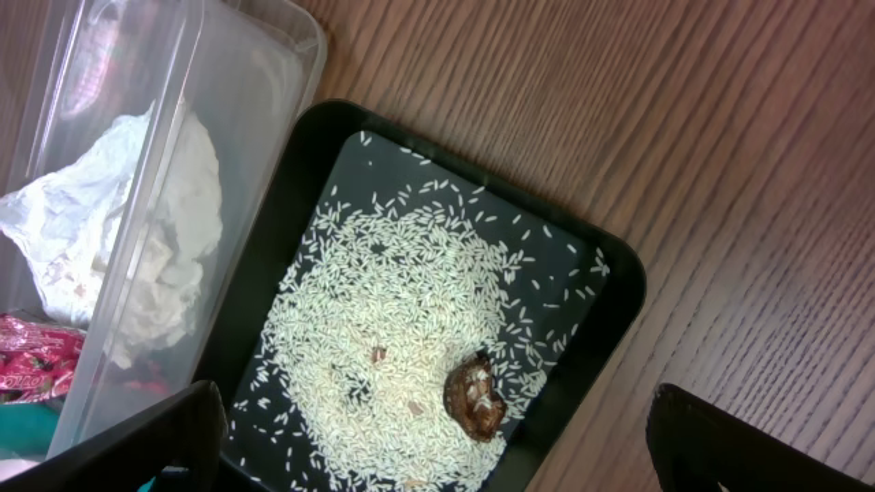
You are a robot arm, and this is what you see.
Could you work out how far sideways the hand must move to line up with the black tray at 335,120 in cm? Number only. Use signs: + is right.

-5.4

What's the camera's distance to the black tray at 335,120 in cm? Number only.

23.9

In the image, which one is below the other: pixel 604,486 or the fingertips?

pixel 604,486

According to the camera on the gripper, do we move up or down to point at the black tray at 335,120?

up

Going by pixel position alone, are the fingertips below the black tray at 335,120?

yes

